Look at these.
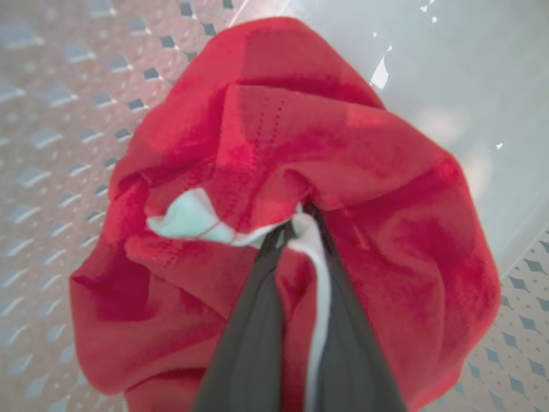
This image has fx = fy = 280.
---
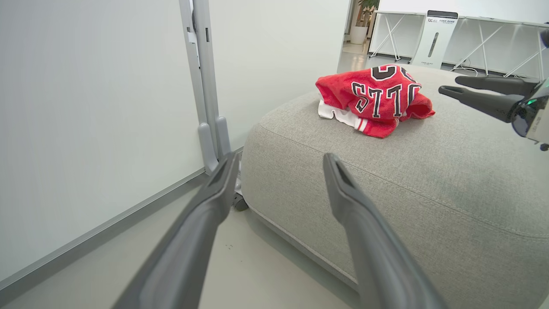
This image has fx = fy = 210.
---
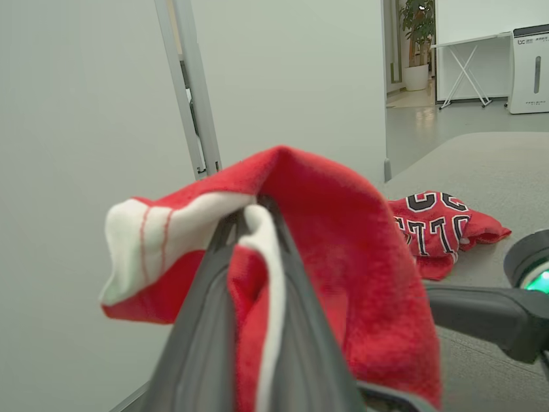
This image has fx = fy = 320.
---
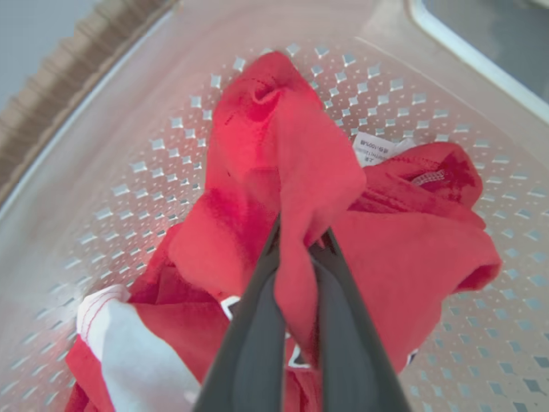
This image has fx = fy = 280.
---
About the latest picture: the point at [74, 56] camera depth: 82 millimetres
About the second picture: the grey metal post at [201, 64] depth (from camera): 568 millimetres
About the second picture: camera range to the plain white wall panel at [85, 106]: 394 millimetres
